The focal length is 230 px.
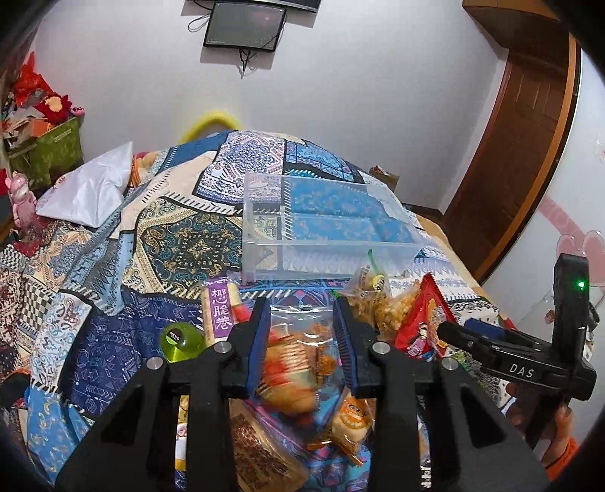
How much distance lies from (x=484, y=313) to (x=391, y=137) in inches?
59.66

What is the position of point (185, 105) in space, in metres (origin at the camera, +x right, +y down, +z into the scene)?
(-0.667, -0.788, 1.027)

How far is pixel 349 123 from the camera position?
1.34 meters

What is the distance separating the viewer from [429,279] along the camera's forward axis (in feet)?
0.78

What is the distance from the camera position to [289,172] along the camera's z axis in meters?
0.51

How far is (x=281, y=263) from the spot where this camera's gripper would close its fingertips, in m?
0.14

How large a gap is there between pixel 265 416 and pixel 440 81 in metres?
1.98

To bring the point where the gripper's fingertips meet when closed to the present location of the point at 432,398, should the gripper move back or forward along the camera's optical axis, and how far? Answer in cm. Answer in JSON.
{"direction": "back", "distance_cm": 7.2}

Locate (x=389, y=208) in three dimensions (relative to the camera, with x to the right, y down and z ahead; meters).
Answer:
(0.198, -0.083, 0.504)

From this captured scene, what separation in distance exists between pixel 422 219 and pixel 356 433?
53.5cm

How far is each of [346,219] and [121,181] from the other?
2.343 feet

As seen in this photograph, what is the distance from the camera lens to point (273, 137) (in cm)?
59.4

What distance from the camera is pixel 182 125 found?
109.9 centimetres

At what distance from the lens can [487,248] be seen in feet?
4.90

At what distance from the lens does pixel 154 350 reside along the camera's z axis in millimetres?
183

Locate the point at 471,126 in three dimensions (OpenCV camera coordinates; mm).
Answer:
(1495, -1042, 1461)

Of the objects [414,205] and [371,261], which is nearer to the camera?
[371,261]

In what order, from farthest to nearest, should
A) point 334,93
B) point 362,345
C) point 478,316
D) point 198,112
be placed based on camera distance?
point 334,93
point 198,112
point 478,316
point 362,345

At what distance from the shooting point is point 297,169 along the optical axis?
0.52m

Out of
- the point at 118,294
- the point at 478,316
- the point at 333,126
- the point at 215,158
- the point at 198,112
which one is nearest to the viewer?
the point at 118,294

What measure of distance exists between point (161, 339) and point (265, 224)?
0.799 ft

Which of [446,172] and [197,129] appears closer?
[197,129]

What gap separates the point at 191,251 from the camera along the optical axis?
305 mm

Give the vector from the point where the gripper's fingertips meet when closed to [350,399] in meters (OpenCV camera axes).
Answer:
(0.039, 0.091, 0.026)

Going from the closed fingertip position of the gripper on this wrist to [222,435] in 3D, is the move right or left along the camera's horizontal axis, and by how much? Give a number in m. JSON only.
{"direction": "left", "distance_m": 0.020}

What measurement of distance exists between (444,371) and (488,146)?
2.26m

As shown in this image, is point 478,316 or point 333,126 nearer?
point 478,316
